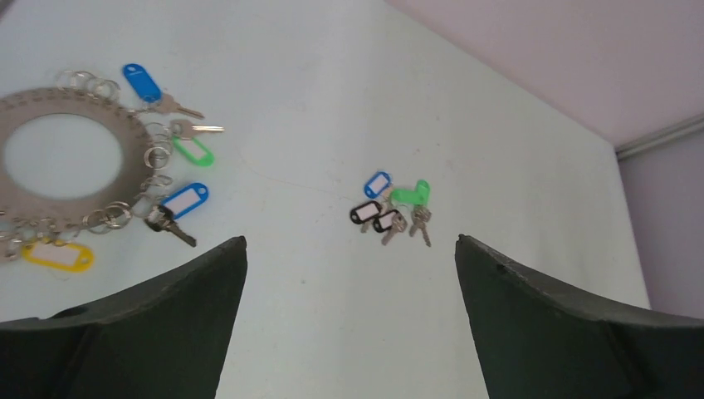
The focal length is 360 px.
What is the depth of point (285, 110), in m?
0.448
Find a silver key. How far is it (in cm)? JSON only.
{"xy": [167, 107], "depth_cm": 37.6}
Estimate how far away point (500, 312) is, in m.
0.104
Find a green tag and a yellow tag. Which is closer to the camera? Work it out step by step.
Green tag: pixel (189, 147), depth ≈ 37.4 cm
Yellow tag: pixel (69, 258), depth ≈ 29.6 cm
Compare the depths: 29.6 < 37.4
Closer: yellow tag
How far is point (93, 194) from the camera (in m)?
0.319
